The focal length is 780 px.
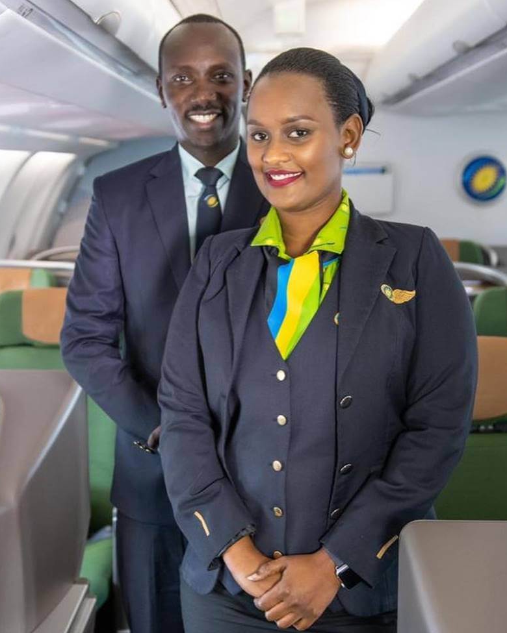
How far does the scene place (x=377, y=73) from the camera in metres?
7.35

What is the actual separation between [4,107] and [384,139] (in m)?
6.30

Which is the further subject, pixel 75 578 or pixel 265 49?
pixel 265 49

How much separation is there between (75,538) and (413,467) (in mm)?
811

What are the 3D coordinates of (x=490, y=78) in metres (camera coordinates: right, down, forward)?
(1.74, -1.75, 5.70)

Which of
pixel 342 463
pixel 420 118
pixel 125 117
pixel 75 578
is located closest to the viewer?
pixel 342 463

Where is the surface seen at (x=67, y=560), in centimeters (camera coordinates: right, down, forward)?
(-41, 53, 170)

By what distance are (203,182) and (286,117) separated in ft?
1.80

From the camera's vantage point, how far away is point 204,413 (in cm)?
146

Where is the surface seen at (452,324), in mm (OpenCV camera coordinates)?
(350, 14, 1368)

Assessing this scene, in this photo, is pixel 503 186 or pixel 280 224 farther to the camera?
pixel 503 186

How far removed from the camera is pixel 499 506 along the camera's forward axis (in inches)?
98.8

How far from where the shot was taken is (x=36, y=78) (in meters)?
3.29

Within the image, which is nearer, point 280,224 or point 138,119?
point 280,224

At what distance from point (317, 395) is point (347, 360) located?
82mm

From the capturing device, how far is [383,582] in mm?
1424

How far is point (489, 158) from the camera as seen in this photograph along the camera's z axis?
9.22 m

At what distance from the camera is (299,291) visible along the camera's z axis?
1.41 metres

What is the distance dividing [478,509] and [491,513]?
0.04m

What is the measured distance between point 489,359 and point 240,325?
1.33 metres

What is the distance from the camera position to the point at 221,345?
4.67 feet

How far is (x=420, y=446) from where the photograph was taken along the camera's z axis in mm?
1381

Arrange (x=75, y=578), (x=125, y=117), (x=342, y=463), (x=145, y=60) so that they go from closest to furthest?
(x=342, y=463) → (x=75, y=578) → (x=145, y=60) → (x=125, y=117)
